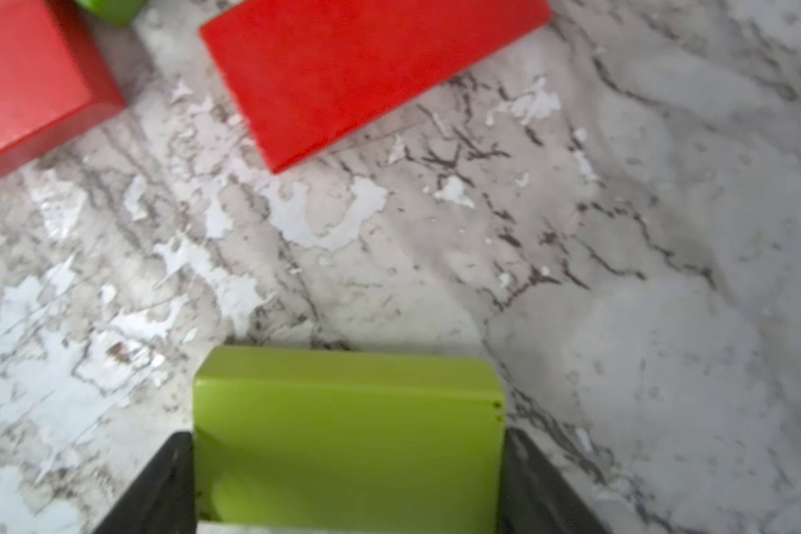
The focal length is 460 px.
How long is the green block seen at 338,440 from one end to the other (m)? Roughly is fine.
Answer:
Maybe 0.06m.
